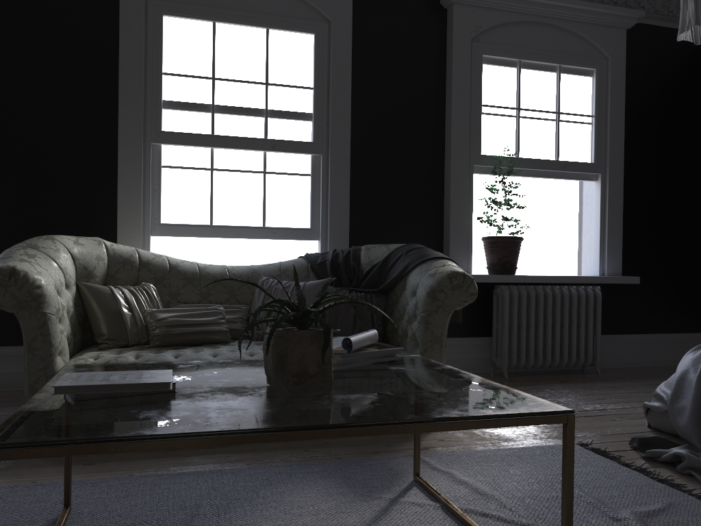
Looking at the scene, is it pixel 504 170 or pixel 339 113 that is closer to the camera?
pixel 339 113

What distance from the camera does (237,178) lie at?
498cm

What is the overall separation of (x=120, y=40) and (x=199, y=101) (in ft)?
2.34

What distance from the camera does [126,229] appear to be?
464 cm

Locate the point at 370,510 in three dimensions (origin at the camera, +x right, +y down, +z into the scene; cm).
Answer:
(8, 91, 236)

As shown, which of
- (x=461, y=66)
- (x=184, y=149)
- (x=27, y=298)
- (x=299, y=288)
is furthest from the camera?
(x=461, y=66)

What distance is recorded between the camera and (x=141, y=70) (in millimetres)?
4658

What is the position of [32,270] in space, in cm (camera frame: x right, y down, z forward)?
(-166, -3, 317)

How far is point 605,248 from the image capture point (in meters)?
5.89

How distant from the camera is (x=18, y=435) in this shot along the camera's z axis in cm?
134

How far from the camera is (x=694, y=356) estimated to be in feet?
11.3

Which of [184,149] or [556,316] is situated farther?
[556,316]

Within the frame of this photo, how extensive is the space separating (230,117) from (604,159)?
359 cm

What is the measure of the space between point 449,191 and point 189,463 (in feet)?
11.2

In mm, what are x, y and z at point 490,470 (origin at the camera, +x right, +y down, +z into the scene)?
(657, 917, 2847)

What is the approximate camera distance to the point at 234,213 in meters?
4.98

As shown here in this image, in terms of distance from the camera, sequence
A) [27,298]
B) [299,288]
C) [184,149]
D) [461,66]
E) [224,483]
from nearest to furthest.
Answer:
[299,288] < [224,483] < [27,298] < [184,149] < [461,66]

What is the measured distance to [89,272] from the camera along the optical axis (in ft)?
12.6

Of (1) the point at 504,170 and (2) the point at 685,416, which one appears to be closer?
(2) the point at 685,416

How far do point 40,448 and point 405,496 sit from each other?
1.60m

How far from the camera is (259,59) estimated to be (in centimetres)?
497

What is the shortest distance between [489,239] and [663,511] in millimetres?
3272

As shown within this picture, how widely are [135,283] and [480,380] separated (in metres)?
2.80
